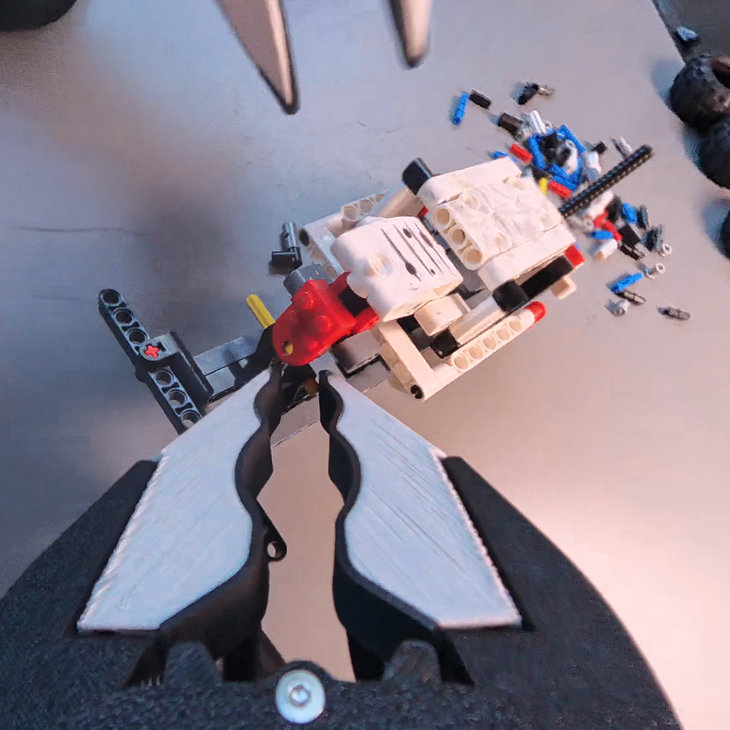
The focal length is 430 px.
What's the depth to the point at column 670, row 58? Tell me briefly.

Depth: 44.0 cm.

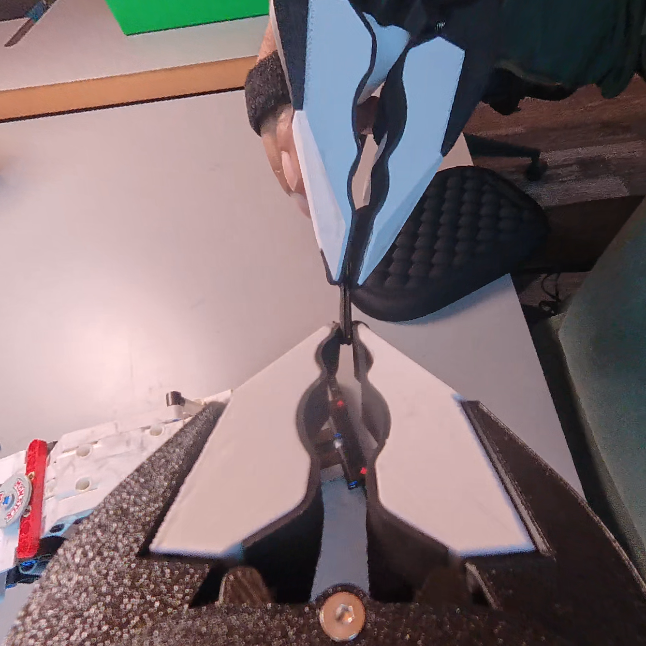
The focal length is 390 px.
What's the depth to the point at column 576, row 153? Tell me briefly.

Depth: 148.2 cm.

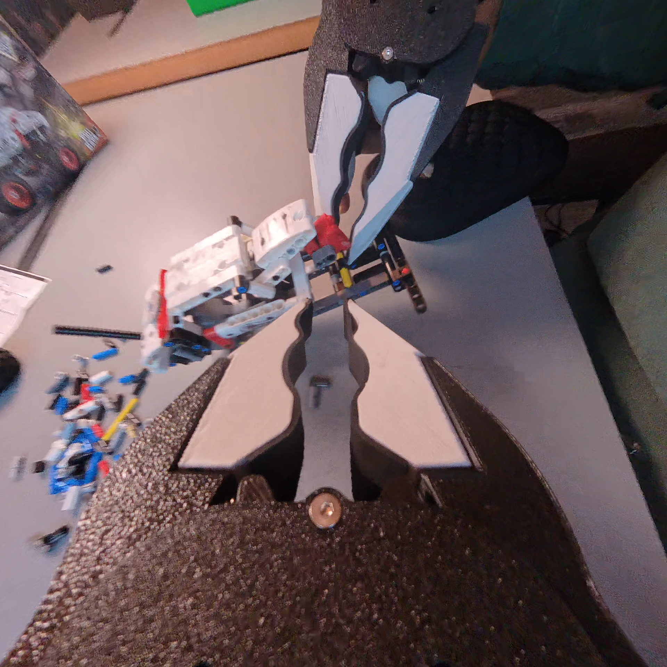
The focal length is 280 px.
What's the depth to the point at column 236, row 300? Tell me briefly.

Depth: 18.3 cm.

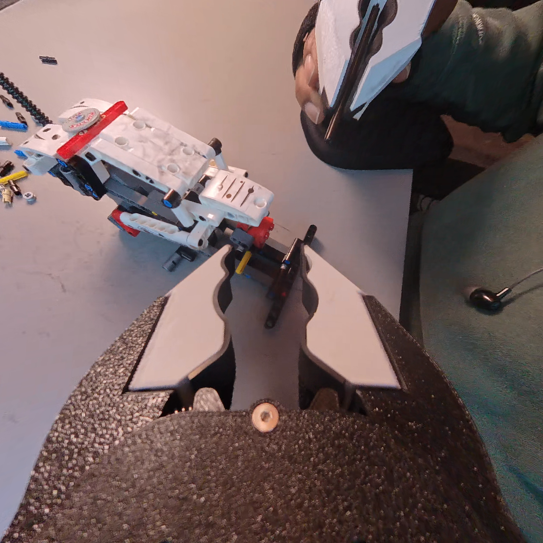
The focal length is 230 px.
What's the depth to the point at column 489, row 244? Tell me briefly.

Depth: 16.9 cm.

